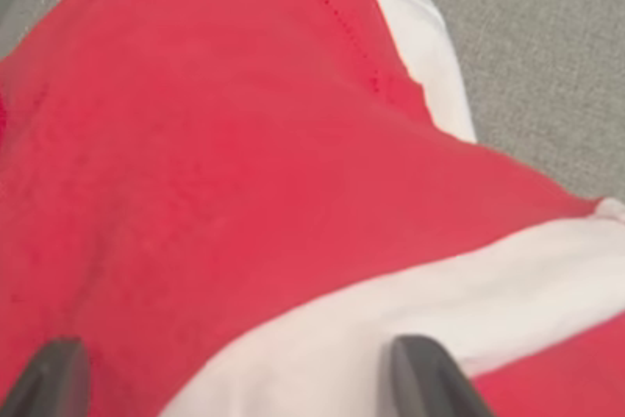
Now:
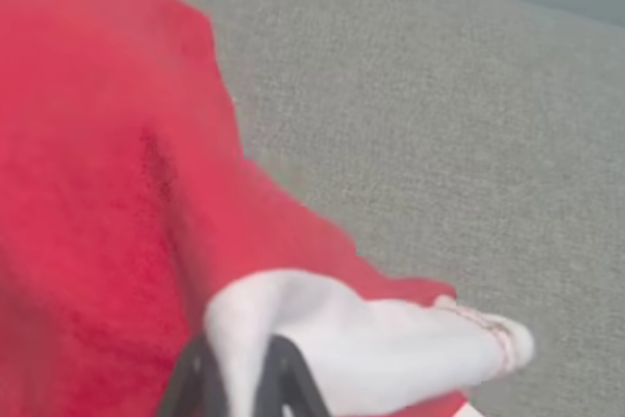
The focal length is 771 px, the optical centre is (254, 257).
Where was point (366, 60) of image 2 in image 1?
out of view
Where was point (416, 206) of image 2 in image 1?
out of view
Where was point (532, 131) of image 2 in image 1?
out of view
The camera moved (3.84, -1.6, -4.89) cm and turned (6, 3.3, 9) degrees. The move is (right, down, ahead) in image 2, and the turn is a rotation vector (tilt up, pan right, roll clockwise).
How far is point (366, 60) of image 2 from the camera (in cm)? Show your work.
Same point in image 1: out of view, so can't triangulate
Depth: about 35.1 cm
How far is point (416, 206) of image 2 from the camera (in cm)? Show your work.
Same point in image 1: out of view, so can't triangulate
Depth: about 31.1 cm
